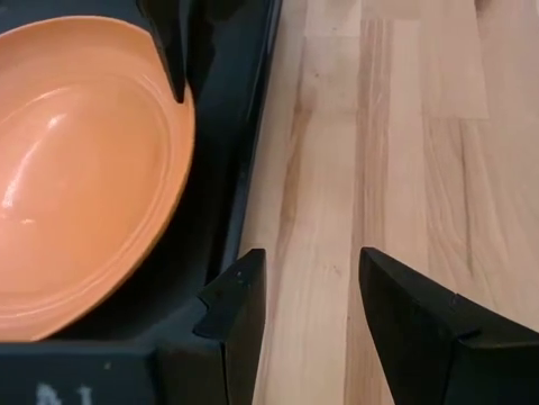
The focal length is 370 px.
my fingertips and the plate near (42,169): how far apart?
~249mm
